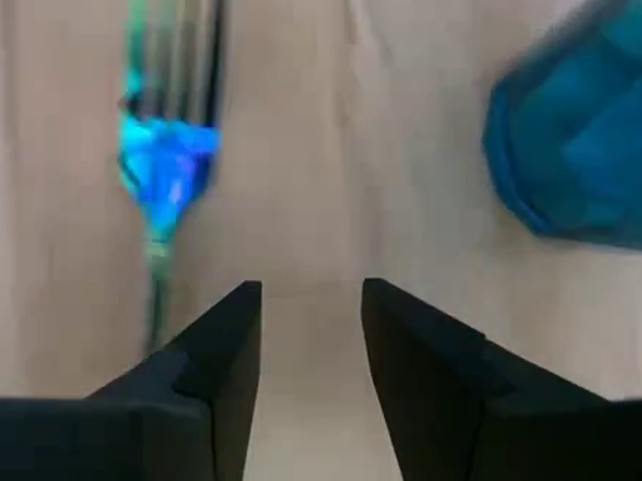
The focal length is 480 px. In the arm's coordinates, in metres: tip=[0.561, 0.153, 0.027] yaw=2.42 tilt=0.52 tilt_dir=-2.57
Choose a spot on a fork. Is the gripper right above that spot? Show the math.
Fork: at (170, 105)
Spot straight below the gripper: (302, 301)
Error right in the picture ~ -0.036 m
Error up in the picture ~ 0.051 m
Picture right, in the arm's axes = (cos(yaw), sin(yaw)) = (cos(2.42), sin(2.42)) = (-0.751, 0.661)
Picture up, in the arm's axes = (-sin(yaw), cos(yaw)) = (-0.661, -0.751)
Move = error right * picture right + error up * picture up = -0.036 * (-0.751, 0.661) + 0.051 * (-0.661, -0.751) = (-0.007, -0.062) m
Target = tip + move = (0.561, 0.153) + (-0.007, -0.062) = (0.554, 0.091) m
Distance to move = sqrt((-0.007)**2 + (-0.062)**2) = 0.062 m
Lined up (within 0.02 m)? 0.062 >= 0.02, so no
